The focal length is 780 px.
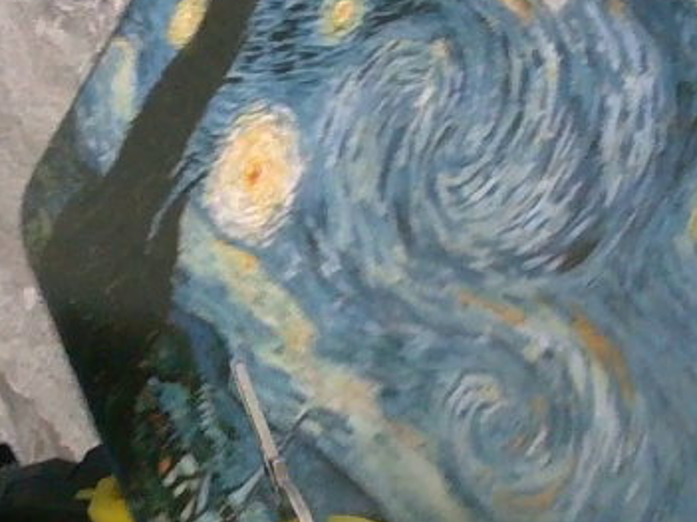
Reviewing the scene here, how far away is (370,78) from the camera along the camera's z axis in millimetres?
113

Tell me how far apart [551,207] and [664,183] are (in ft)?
0.042

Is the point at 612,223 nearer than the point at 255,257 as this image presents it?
Yes

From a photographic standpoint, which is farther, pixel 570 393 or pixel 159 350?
pixel 159 350

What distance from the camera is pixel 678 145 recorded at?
88mm

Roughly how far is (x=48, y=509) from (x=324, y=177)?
0.108 m

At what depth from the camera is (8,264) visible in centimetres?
32.7

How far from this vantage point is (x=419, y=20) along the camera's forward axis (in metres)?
0.109

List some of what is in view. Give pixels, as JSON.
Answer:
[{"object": "thin silver key", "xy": [269, 441]}]

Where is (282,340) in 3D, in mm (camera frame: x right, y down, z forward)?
(-10, 12, 115)

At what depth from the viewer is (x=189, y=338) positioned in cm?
12.8

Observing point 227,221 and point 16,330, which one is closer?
point 227,221

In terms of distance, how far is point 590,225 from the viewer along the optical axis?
92 millimetres

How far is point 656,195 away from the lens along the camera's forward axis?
0.088 meters

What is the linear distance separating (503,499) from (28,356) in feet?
0.846

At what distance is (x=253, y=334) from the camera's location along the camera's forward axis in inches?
4.67

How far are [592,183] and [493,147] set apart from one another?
1.4cm

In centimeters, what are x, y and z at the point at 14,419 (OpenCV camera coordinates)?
(-13.4, 6.4, 30.4)
